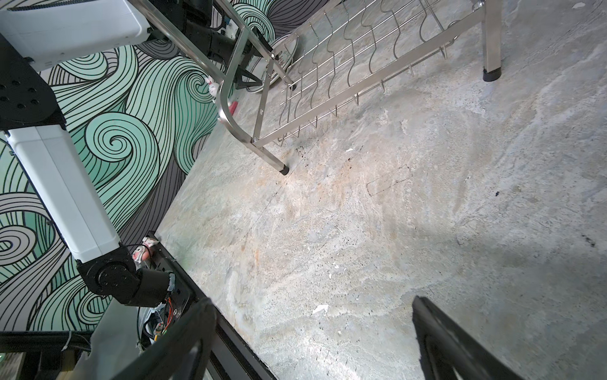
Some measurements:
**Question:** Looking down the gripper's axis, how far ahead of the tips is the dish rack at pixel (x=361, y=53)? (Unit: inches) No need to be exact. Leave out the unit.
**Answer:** 16

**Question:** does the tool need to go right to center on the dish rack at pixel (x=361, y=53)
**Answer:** yes

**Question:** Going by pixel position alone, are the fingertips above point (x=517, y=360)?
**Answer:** yes

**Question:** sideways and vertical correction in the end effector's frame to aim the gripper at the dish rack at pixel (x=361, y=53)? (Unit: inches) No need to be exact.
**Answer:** 4 to the right, 5 up

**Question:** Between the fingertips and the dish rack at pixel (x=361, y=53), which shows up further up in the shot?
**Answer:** the dish rack at pixel (x=361, y=53)

